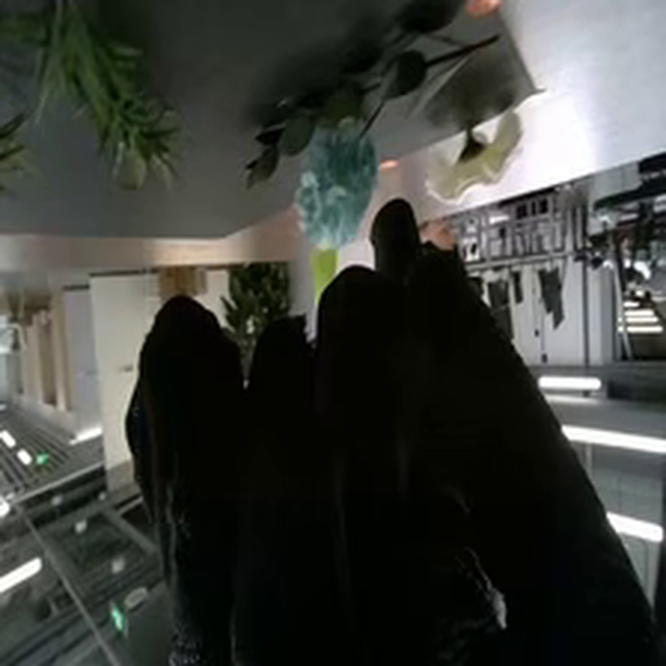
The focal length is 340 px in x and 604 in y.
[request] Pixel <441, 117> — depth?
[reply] 156 millimeters
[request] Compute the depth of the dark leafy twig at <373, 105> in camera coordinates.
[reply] 127 millimeters
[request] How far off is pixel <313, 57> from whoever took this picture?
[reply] 113 millimeters
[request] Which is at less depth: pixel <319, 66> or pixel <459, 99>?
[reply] pixel <319, 66>
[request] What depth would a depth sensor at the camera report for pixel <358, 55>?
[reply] 113 millimeters
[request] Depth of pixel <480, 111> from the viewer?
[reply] 156 millimeters
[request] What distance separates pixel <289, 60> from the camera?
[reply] 112 millimeters
